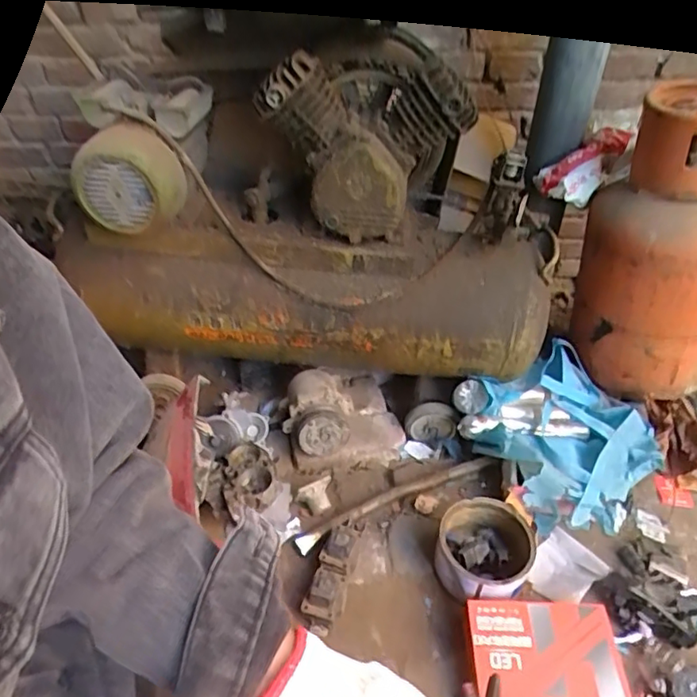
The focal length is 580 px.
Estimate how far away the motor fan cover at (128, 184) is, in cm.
89.1
